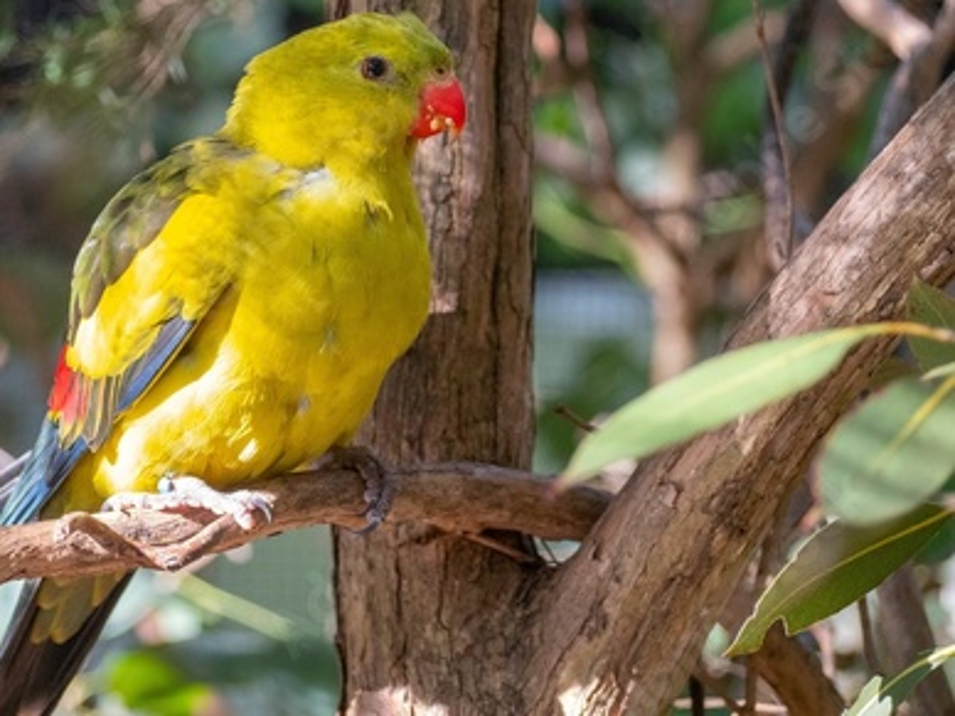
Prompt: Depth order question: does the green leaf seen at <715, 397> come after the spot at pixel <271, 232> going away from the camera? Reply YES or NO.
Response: NO

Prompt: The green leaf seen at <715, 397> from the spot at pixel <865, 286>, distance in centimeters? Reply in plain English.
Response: The distance from the green leaf seen at <715, 397> to the spot at pixel <865, 286> is 21.2 centimeters.

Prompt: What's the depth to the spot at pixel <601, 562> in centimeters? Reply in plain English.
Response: In this image, the depth of the spot at pixel <601, 562> is roughly 94.9 centimeters.

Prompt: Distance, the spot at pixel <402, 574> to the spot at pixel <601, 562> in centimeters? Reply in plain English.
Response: Measured point to point, the spot at pixel <402, 574> and the spot at pixel <601, 562> are 9.2 centimeters apart.

